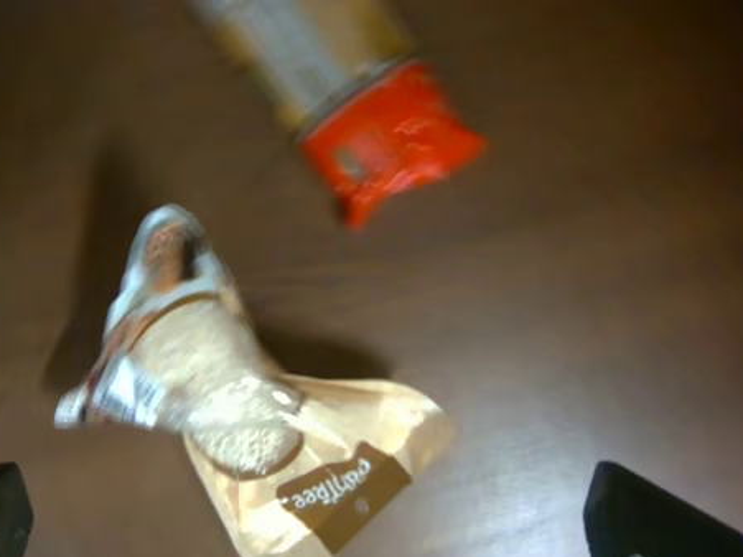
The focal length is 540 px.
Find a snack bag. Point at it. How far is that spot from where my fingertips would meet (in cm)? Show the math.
Where the fingertips would meet: at (312, 491), depth ≈ 9.5 cm
Snack bag: at (308, 447), depth ≈ 30.7 cm
Forward = object depth − fingertip depth = 30.7 − 9.5 = 21.2 cm
Right of the fingertips ≈ -0.2 cm
Down from the fingertips ≈ 5.2 cm
Straight-line distance = √(forward² + right² + down²) = √(21.2² + (-0.2)² + 5.2²) = 21.8 cm
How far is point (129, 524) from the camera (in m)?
0.347
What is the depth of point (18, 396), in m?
0.339
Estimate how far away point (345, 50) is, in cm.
31.2
